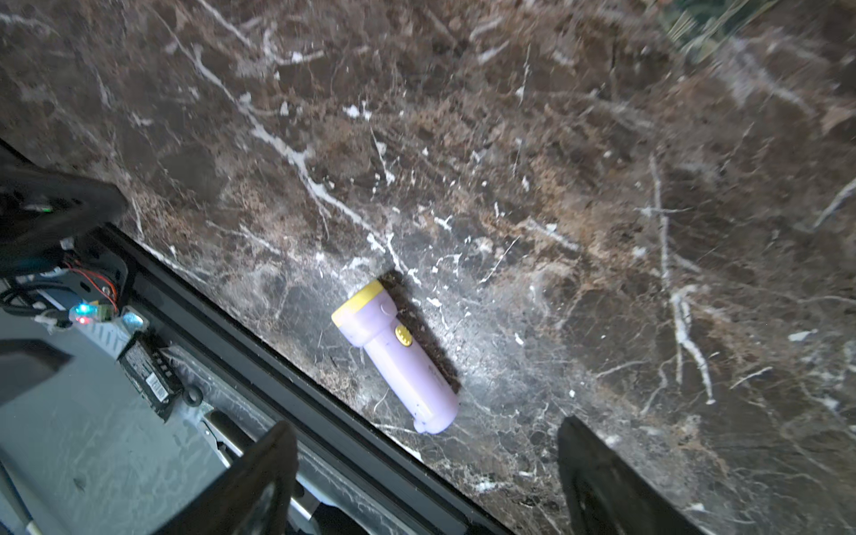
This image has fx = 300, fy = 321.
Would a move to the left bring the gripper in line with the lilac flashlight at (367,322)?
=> Yes.
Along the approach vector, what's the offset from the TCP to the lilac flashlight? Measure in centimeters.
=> About 11.7 cm.
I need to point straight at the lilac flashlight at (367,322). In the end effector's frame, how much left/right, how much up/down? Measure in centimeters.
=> Left: 4.5 cm, down: 4.5 cm.
